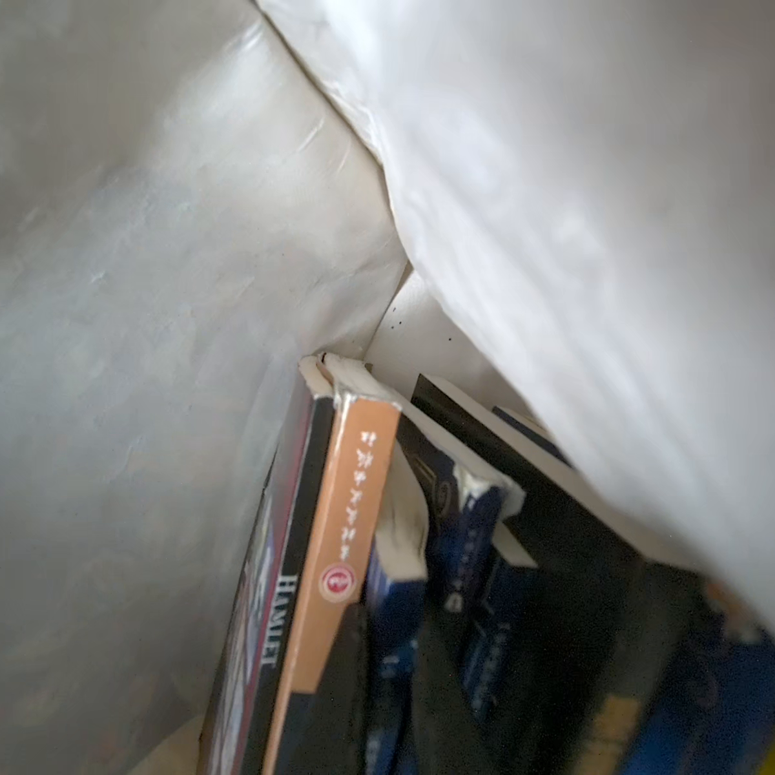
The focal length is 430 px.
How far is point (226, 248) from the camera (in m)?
0.131
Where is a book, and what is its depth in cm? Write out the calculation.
Location: (392, 611)
Opposite edges: (366, 608), (423, 612)
Span in the image = sqrt((423 - 366)^2 + (612 - 608)^2) = 57 px
Actual span ≈ 1.0 cm
Distance from the camera = focal length * actual span / span in the image = 430 * 1.0 / 57 = 7.5 cm
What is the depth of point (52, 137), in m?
0.094
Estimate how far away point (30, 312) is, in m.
0.112
